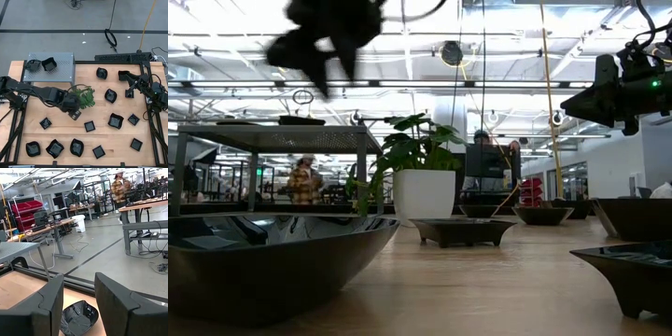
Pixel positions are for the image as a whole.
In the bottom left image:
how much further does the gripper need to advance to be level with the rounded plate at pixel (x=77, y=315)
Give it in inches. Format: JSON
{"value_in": 6.3}
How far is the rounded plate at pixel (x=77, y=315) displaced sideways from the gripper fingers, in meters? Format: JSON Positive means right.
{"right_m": 0.021}
